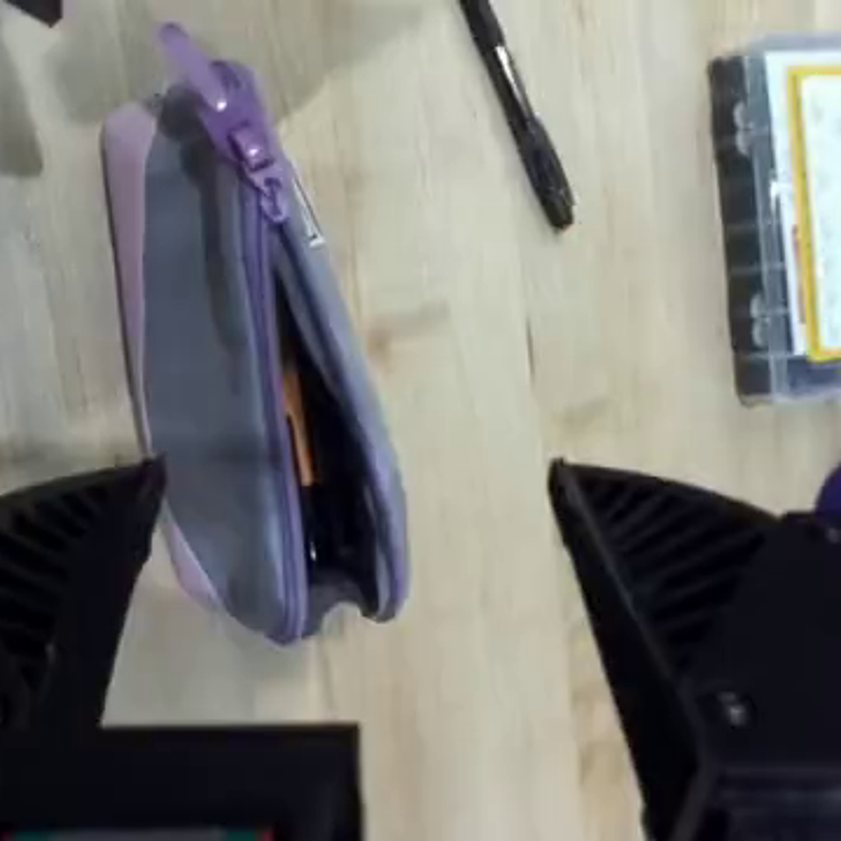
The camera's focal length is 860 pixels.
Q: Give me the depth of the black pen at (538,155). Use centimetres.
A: 42.6 cm
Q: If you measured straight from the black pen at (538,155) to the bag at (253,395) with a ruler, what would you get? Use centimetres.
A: 21.9 cm
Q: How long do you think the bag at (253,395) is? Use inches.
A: 8.6 in
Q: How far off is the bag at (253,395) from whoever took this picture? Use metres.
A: 0.296 m
